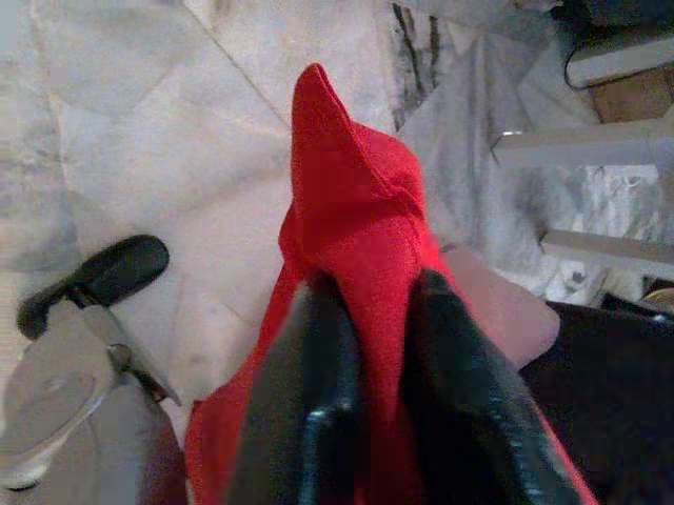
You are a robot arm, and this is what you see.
Depth-wise, which is further back, point 554,202 or point 375,233?
Answer:
point 554,202
Now find how far point 157,327 is from point 499,35. Use inches. Number only.
Answer:
32.9
Depth reading at point 76,281? Use inches. Number only.
Answer:
21.9
what depth is point 157,327 at
Use inches. Number only.
Answer:
24.7
Between point 528,85 and point 628,37, what's the distance? Use inches. Number only.
Answer:
7.6
